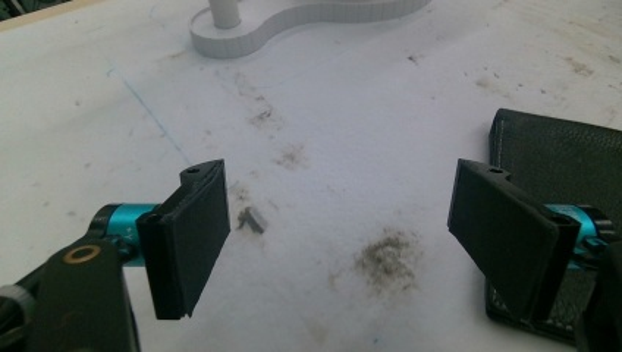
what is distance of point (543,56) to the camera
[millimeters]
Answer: Point (543,56) sits about 233 millimeters away.
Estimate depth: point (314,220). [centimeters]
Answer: Roughly 15.4 centimeters.
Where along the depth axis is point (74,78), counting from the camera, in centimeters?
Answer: The depth is 22.5 centimeters.
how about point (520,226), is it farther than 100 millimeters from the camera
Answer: No
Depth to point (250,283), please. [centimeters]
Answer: Roughly 13.6 centimeters from the viewpoint.
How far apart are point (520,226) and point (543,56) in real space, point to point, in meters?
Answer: About 0.225 meters.
